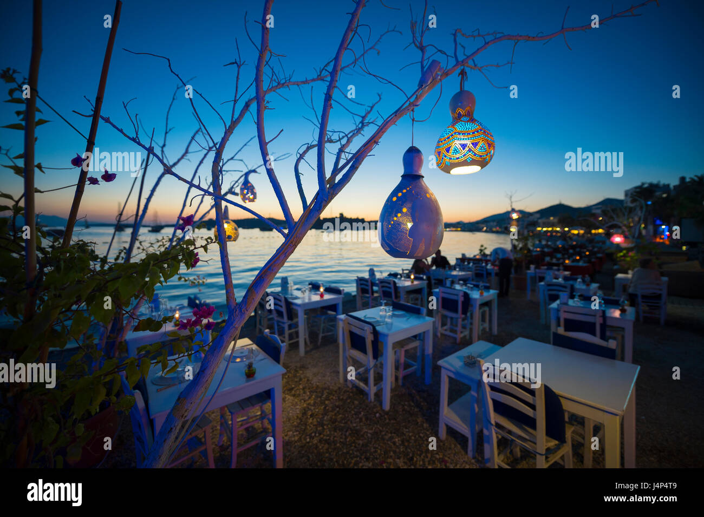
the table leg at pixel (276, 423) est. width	0.06 m
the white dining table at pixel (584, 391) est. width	0.89 m
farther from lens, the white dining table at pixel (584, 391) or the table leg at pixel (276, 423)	the table leg
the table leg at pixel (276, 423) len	0.61 m
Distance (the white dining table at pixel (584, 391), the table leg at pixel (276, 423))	1.87 m
